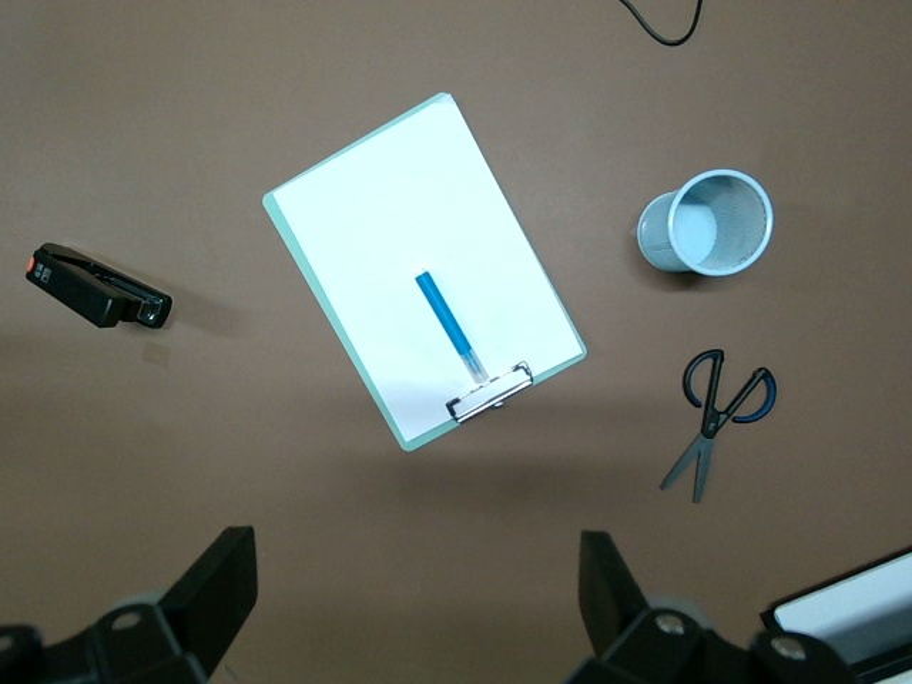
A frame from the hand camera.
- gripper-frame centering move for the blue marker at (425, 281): left: 2.0 cm, then up: 7.7 cm
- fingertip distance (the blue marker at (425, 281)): 41.9 cm
